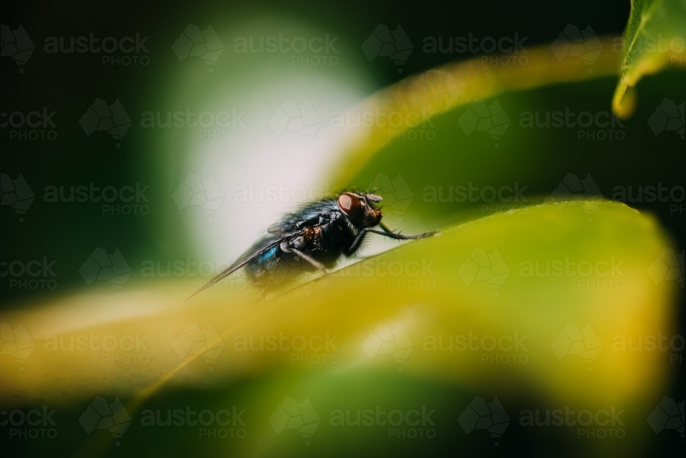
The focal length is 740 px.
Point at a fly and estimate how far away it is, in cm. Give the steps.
Location: (314, 238)
Edge pixels: (188, 297), (435, 232)
Apparent span = √((435 − 188)² + (297 − 232)²) = 255 px
Physical span ≈ 1.4 cm
Depth = focal length × physical span / apparent span = 740 × 1.4 / 255 = 4.1 cm
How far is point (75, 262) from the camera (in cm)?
4.6
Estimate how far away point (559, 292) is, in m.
0.028
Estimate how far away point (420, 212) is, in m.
0.035
